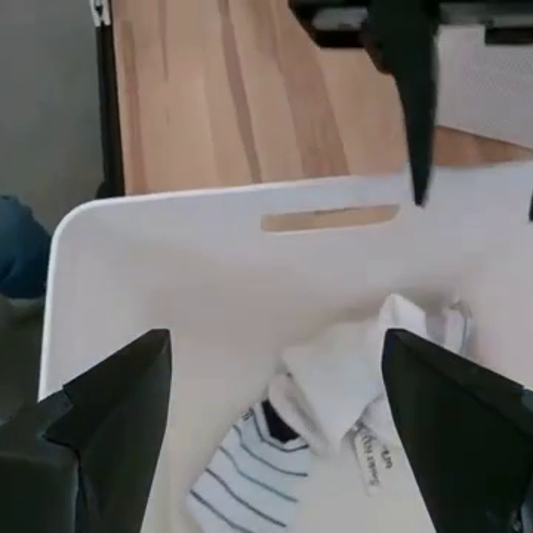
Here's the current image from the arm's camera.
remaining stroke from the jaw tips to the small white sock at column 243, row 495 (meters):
0.207
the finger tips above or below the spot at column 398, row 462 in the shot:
above
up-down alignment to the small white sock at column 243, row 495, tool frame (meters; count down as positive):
0.258
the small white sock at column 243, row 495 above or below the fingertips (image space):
below
